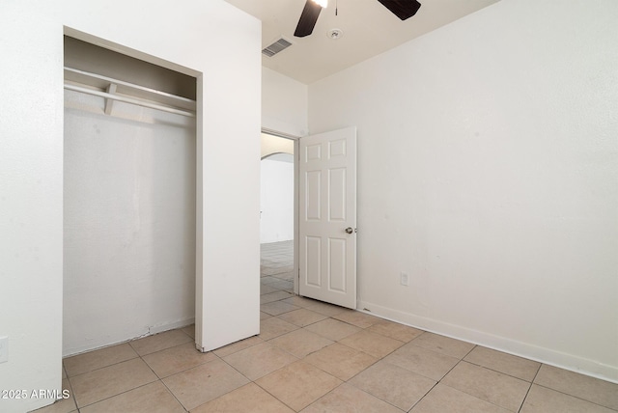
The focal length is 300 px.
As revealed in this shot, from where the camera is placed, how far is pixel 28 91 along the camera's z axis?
5.55 feet

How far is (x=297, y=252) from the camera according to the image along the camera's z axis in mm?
4074

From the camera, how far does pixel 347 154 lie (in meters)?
3.52

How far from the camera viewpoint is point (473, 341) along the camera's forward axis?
2.62 meters

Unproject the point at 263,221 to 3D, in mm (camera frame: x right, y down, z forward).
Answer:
(-1508, 492, 9773)

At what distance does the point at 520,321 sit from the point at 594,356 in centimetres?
45

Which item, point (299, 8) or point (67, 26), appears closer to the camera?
point (67, 26)

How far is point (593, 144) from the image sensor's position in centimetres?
212

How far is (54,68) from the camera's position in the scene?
5.79 ft

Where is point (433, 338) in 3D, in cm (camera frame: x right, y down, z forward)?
(114, 121, 274)

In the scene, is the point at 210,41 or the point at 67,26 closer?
the point at 67,26

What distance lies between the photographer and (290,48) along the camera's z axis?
3.19m

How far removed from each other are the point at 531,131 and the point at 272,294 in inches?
133

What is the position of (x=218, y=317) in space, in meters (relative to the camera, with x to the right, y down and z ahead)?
(-0.76, 0.94, 2.49)

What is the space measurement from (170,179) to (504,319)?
3.22 metres

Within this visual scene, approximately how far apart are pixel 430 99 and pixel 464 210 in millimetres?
1138

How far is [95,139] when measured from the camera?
2.43 metres

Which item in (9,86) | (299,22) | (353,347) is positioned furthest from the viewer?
(353,347)

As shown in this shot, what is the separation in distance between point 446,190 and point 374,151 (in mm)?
926

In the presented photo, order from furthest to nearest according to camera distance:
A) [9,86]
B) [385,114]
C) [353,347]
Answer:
[385,114], [353,347], [9,86]

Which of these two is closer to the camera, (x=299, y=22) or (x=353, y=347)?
(x=299, y=22)

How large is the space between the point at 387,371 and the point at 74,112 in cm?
309

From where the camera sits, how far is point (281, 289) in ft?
14.5
